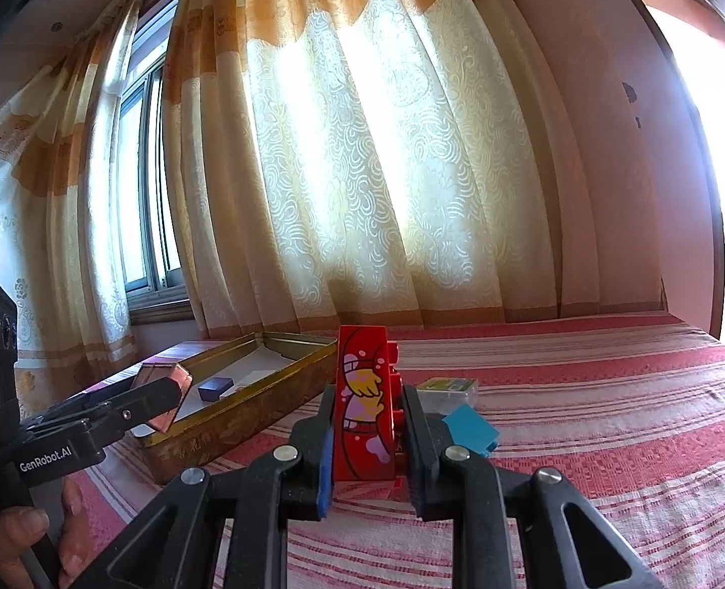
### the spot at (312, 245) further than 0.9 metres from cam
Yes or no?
no

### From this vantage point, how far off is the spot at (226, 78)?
It's about 0.534 metres away.

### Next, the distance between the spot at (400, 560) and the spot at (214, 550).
About 0.131 metres, straight-line.

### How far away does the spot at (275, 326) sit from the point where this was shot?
0.659 metres, roughly.

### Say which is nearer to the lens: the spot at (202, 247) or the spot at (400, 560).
I'd say the spot at (400, 560).

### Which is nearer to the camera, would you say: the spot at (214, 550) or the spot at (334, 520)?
I'd say the spot at (214, 550).

